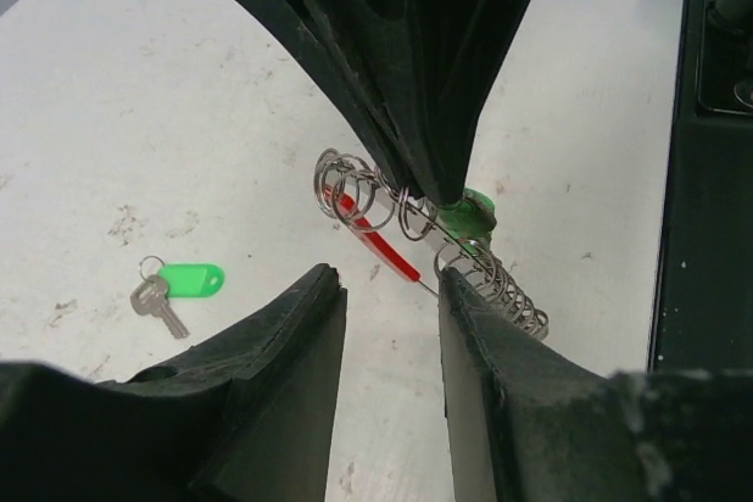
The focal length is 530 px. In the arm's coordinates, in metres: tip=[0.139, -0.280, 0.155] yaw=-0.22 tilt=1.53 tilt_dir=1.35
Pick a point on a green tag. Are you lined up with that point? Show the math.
Green tag: at (194, 279)
Going straight down, the gripper lands at: (438, 422)
Error right in the image ~ -0.154 m
Error up in the image ~ 0.092 m
Image right, in the arm's axes = (cos(yaw), sin(yaw)) = (cos(-0.22), sin(-0.22)) = (0.976, -0.218)
Image up, in the arm's axes = (-sin(yaw), cos(yaw)) = (0.218, 0.976)
Move = error right * image right + error up * image up = -0.154 * (0.976, -0.218) + 0.092 * (0.218, 0.976) = (-0.130, 0.123) m
New position = tip + move = (0.139, -0.280) + (-0.130, 0.123) = (0.009, -0.157) m
Length of the move = sqrt((-0.130)**2 + 0.123**2) = 0.179 m
Lined up (within 0.02 m)? 0.179 >= 0.02, so no
